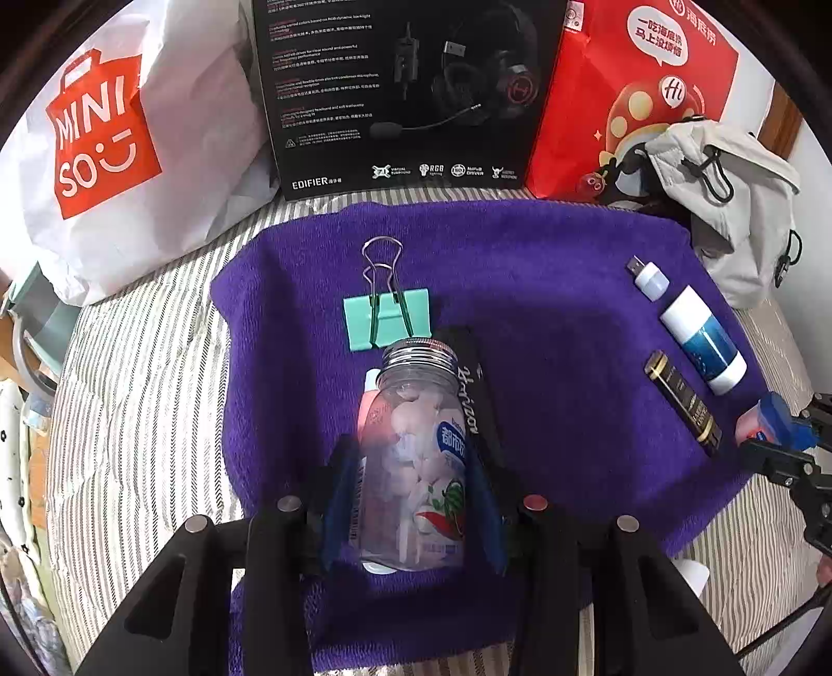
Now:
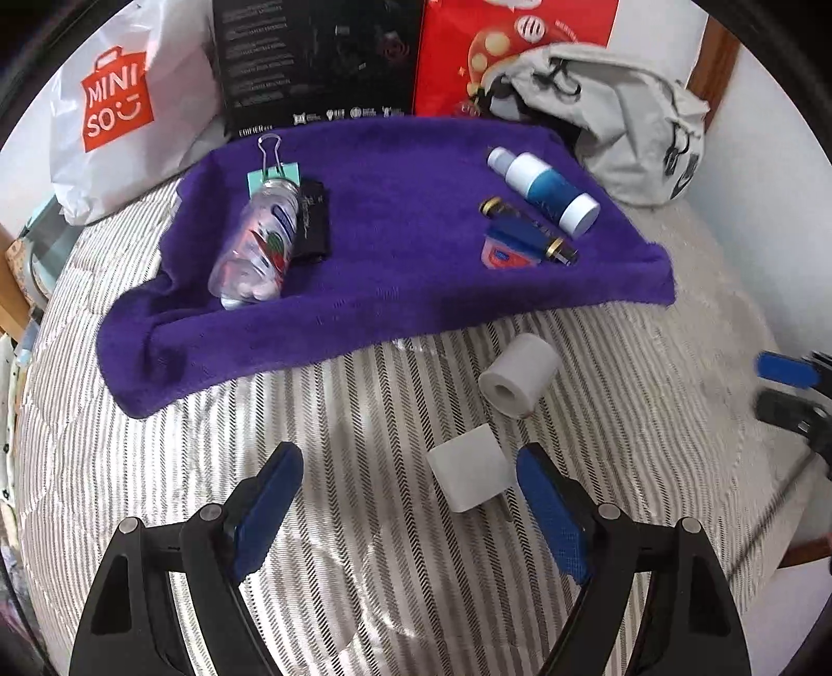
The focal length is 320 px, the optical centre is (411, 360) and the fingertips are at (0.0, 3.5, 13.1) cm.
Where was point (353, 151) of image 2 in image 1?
[483, 254]
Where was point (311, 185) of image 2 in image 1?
[460, 341]
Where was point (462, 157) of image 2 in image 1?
[602, 265]
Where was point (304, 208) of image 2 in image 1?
[462, 390]
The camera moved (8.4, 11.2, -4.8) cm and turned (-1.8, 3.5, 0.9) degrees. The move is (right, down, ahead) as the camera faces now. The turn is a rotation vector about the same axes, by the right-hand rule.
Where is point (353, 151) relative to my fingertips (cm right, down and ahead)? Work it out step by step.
Match in image 1: (483, 254)
Lens distortion: too large to triangulate
Depth ≈ 23.8 cm
Right of the camera ≈ -5.2 cm
Down from the camera ≈ -18.7 cm
Offset = (right, down, depth) − fingertips = (-5.2, -18.7, 23.8) − (0.0, 3.5, 13.1) = (-5.2, -22.2, 10.7) cm
Between the fingers? no
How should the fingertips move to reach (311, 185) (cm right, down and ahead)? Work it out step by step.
Match in image 1: (460, 341)
Lens distortion: too large to triangulate
Depth ≈ 20.4 cm
Right of the camera ≈ -7.4 cm
Down from the camera ≈ -13.0 cm
Offset = (right, down, depth) − fingertips = (-7.4, -13.0, 20.4) − (0.0, 3.5, 13.1) = (-7.4, -16.5, 7.3) cm
Between the fingers? no
